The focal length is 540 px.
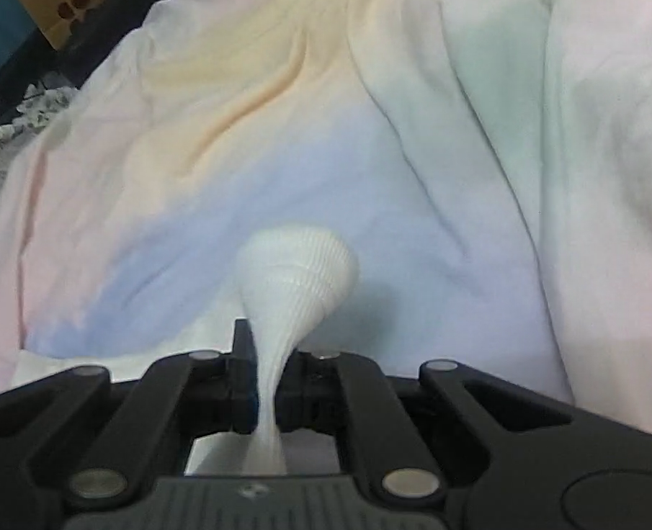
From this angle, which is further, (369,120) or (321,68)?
(321,68)

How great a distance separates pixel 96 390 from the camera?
0.081 metres

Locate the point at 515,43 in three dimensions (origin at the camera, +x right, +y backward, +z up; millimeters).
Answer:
(92, -228, 101)

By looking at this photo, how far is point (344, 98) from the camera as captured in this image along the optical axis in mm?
292

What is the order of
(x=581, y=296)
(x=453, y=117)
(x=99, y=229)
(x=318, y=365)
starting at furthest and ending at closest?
(x=99, y=229) → (x=453, y=117) → (x=581, y=296) → (x=318, y=365)

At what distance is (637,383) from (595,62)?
131 mm

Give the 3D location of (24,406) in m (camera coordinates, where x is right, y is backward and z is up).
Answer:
(-0.046, -0.072, -0.023)

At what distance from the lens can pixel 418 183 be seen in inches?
9.60

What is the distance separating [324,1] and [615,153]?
0.238 metres

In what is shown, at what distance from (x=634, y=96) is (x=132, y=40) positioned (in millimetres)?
528

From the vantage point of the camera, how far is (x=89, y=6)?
3.926ft

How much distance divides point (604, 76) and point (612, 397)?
0.126m

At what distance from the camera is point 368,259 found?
23.4 centimetres

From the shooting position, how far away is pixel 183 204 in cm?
30.4

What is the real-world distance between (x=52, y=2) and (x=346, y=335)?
1.367 m

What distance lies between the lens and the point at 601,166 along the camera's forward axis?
0.184 m

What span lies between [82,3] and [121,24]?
0.525m

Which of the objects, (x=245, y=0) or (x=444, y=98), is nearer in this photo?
(x=444, y=98)

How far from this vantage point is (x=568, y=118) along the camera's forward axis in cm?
19.7

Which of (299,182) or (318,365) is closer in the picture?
(318,365)

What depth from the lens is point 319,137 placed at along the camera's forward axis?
0.934 ft

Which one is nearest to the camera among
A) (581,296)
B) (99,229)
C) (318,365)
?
(318,365)

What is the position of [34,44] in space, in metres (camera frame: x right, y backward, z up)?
(-0.831, -1.290, 0.629)
